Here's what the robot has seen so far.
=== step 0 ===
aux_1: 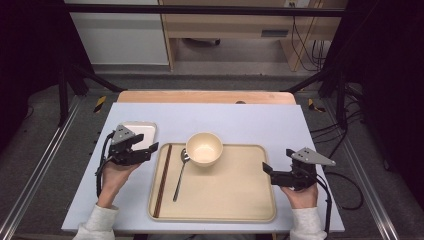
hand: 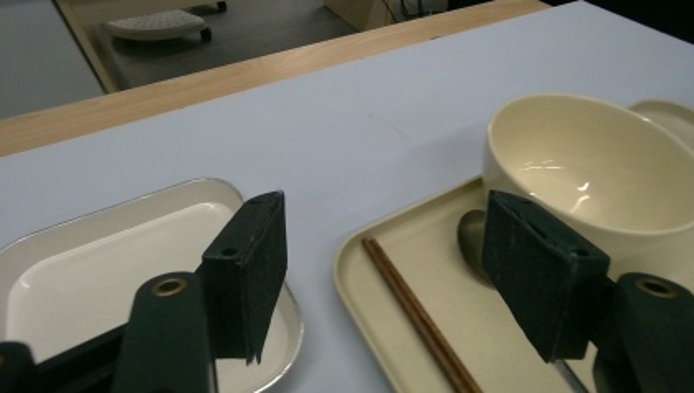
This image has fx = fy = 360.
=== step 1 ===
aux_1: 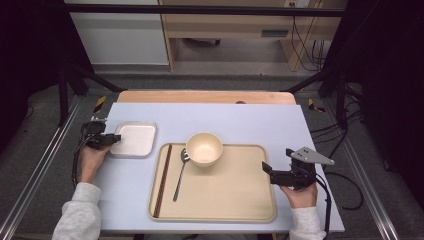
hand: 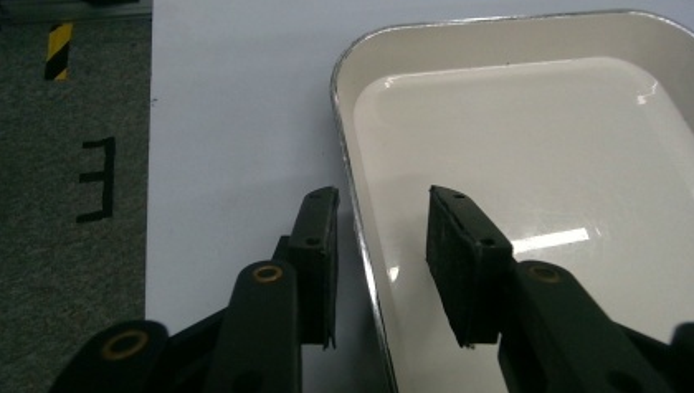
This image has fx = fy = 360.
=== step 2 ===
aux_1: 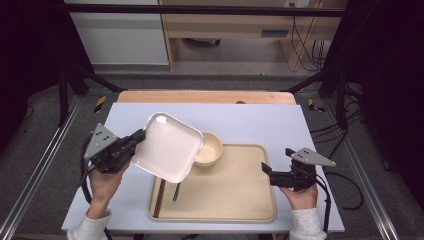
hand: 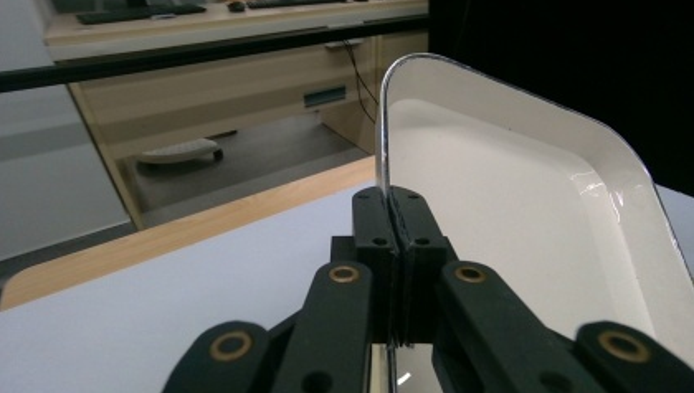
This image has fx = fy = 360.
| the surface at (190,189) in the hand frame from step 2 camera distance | 169.4 cm |
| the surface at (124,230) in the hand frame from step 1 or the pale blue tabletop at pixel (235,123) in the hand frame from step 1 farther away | the surface at (124,230) in the hand frame from step 1 |
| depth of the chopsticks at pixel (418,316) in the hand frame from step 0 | 20.1 cm |
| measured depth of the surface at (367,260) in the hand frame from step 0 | 22.8 cm |
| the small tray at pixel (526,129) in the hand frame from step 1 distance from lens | 13.8 cm |
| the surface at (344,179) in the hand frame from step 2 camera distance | 59.3 cm |
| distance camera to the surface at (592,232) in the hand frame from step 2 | 20.6 cm |
